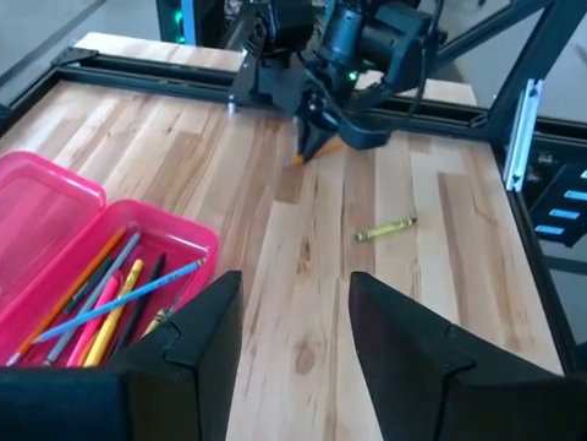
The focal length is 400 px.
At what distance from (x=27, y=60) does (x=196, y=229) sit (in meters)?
2.492

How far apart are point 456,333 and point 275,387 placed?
12.25 inches

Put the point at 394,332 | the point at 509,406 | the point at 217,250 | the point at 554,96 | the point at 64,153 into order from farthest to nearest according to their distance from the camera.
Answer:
the point at 554,96 > the point at 64,153 > the point at 217,250 > the point at 394,332 > the point at 509,406

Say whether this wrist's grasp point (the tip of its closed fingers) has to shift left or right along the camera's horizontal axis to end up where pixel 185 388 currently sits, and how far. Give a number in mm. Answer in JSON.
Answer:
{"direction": "left", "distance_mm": 16}

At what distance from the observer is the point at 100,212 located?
426 mm

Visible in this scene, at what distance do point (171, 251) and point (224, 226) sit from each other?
7.1 cm

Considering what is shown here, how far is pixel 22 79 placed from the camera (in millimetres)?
2077

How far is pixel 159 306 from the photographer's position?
39.0 cm

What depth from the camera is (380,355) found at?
86 millimetres

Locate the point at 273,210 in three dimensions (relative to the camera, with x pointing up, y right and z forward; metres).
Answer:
(0.013, -0.026, 0.499)

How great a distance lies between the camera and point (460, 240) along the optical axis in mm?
498

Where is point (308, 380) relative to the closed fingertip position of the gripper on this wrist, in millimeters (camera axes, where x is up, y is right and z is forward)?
(-125, 11, 251)

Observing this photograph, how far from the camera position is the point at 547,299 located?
0.452 metres

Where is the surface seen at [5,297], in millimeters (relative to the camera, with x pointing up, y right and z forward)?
(-77, -291, 377)

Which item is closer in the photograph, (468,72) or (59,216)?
(59,216)

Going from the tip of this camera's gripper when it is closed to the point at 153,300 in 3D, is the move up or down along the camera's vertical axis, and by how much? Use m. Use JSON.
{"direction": "down", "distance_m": 0.062}

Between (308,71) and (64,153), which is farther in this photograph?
(64,153)

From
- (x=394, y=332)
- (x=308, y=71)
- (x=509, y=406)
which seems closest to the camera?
(x=509, y=406)

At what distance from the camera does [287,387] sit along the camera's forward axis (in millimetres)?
354

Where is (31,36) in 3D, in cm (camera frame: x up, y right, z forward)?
(118.5, -168.7, 241.8)

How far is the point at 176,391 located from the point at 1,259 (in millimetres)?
468

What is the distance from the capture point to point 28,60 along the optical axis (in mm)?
2212

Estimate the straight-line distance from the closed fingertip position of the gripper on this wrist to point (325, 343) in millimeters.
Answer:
296

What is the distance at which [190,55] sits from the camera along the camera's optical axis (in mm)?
730

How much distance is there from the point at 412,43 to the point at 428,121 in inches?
10.23

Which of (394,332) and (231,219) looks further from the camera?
(231,219)
